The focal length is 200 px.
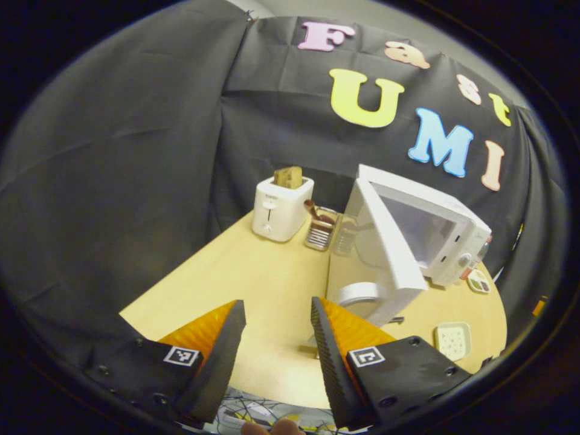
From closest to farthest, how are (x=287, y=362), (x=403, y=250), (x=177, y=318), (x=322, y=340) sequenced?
(x=322, y=340), (x=403, y=250), (x=287, y=362), (x=177, y=318)

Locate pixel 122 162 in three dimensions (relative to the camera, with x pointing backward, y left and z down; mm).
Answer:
(-430, 547, -214)

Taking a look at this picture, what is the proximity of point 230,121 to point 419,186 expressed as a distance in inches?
34.23

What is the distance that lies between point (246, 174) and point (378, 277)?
33.44 inches

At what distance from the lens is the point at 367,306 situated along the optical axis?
0.164 meters

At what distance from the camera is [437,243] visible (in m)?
0.461

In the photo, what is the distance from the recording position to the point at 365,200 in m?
0.312

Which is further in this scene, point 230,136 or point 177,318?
point 230,136

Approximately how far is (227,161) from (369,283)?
0.902m

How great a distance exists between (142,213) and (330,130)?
87.7 centimetres

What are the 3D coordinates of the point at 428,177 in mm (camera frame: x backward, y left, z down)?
(-804, -727, -237)

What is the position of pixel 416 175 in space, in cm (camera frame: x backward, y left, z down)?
(-81.5, -65.1, -24.5)

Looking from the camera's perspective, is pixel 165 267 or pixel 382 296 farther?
pixel 165 267

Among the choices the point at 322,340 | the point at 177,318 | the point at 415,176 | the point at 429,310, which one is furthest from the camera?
the point at 415,176

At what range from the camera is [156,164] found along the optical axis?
1.877ft

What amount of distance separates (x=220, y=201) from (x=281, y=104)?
2.114 feet

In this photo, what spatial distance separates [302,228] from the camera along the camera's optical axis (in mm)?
660

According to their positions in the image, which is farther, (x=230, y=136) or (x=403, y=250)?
(x=230, y=136)

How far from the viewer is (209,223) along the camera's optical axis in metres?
0.966

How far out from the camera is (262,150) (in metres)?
0.849

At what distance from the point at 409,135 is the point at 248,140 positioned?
0.793 m

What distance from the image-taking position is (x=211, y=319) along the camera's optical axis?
0.103m

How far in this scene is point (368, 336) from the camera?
83 mm
